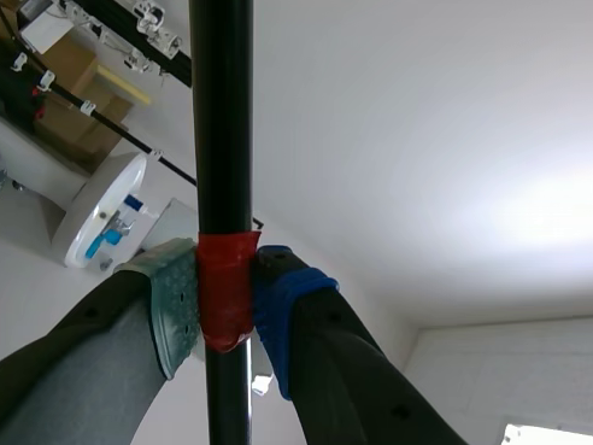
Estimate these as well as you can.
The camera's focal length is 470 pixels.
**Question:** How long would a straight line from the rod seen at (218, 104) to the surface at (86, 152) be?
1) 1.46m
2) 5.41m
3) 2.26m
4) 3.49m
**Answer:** 3

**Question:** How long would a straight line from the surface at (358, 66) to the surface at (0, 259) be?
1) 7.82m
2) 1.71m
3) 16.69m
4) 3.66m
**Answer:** 2

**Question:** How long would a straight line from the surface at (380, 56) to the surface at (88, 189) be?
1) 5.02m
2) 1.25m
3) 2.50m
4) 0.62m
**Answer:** 2

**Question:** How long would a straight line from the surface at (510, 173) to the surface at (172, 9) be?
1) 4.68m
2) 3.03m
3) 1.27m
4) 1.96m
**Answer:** 3

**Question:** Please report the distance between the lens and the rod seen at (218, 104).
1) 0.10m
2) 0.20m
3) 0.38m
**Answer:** 1

